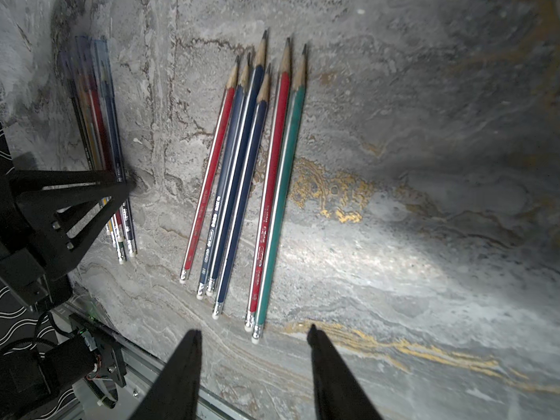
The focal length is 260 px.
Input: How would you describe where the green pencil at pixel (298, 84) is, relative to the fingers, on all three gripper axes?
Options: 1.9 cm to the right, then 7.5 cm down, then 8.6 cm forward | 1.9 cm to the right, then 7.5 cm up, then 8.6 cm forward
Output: 1.9 cm to the right, then 7.5 cm up, then 8.6 cm forward
